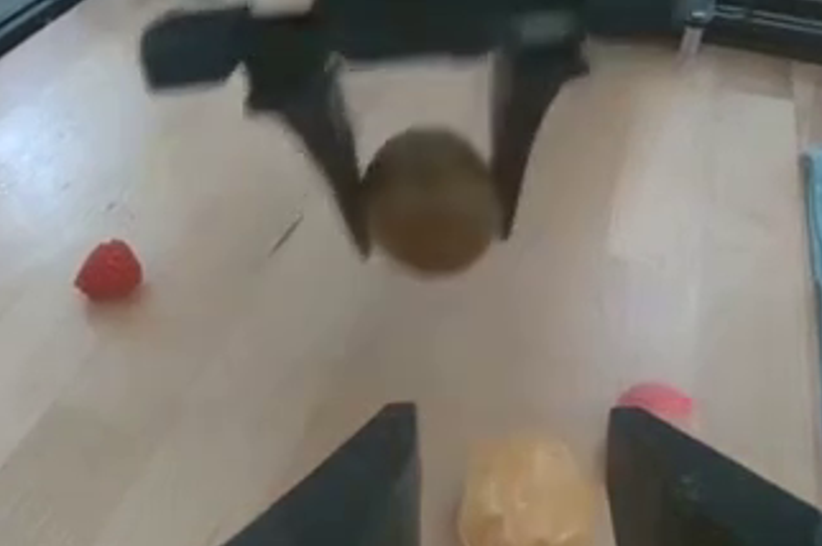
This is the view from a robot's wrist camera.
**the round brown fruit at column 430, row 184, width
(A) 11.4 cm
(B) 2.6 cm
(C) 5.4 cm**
C

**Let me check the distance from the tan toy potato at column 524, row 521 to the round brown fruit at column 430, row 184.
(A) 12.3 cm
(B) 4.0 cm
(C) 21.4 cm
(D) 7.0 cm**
A

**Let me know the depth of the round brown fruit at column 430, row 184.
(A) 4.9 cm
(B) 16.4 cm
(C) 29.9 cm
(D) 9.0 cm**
C

